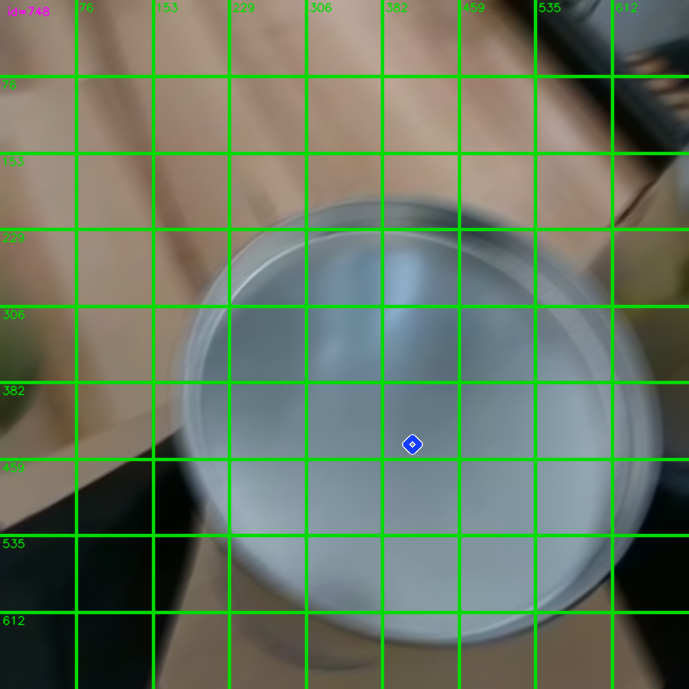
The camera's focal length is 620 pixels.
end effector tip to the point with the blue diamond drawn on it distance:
23 millimetres
